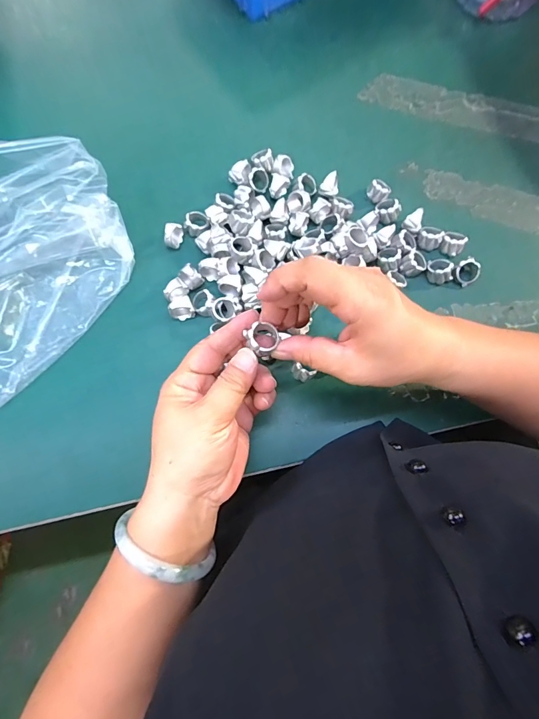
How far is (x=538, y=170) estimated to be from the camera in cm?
38.2

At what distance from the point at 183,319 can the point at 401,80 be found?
1.125 ft

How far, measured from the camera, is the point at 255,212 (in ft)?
1.19

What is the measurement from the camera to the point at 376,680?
5.67 inches

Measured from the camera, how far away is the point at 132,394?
33.0 centimetres

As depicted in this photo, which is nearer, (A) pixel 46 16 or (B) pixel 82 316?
(B) pixel 82 316

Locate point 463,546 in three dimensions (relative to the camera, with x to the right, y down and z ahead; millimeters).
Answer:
(86, 82, 168)

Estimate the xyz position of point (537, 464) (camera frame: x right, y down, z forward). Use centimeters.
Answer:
(14.7, 5.7, 20.9)

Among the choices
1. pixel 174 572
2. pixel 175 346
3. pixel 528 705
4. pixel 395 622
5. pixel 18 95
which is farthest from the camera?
pixel 18 95

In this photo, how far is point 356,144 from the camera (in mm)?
388

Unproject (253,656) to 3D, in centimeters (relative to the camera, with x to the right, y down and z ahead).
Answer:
(-0.7, 13.0, 16.7)

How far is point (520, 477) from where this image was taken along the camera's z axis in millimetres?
194

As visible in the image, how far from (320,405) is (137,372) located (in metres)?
0.16

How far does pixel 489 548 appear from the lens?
0.17m

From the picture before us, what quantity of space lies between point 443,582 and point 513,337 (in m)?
0.17

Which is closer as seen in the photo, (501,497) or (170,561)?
(501,497)

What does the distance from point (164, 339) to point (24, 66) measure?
356mm

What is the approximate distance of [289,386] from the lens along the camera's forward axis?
1.112 feet

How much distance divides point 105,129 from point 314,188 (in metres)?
0.23

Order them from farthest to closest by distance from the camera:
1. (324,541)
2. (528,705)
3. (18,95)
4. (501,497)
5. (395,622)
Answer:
(18,95)
(324,541)
(501,497)
(395,622)
(528,705)

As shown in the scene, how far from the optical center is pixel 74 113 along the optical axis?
0.41 m

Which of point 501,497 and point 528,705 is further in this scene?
point 501,497

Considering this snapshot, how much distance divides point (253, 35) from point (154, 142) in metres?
0.17
